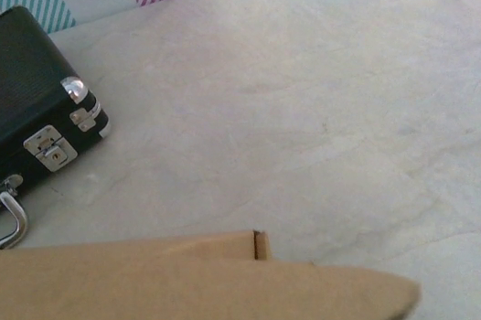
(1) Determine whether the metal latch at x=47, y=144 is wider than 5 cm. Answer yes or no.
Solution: no
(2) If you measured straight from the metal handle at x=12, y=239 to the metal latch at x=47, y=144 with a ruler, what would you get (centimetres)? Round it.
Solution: about 8 cm
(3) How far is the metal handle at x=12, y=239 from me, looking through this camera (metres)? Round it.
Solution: about 0.28 m
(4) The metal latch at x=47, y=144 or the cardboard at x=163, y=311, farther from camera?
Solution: the metal latch
